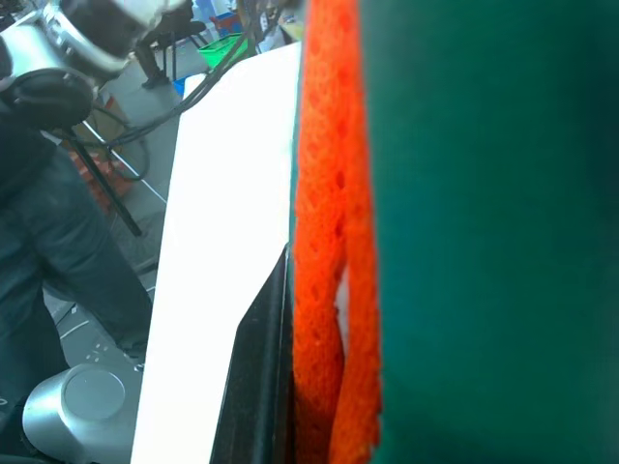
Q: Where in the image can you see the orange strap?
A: (325, 290)
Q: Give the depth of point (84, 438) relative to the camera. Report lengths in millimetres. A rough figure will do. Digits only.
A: 360
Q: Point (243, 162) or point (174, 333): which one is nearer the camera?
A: point (174, 333)
